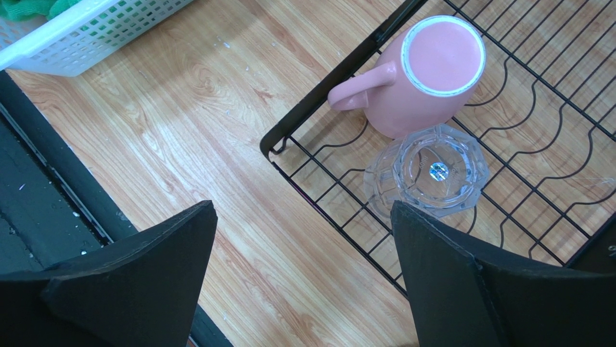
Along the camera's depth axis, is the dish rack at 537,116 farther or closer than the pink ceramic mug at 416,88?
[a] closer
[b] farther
[b]
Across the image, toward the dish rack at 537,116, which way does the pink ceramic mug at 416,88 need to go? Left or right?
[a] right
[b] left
[a]
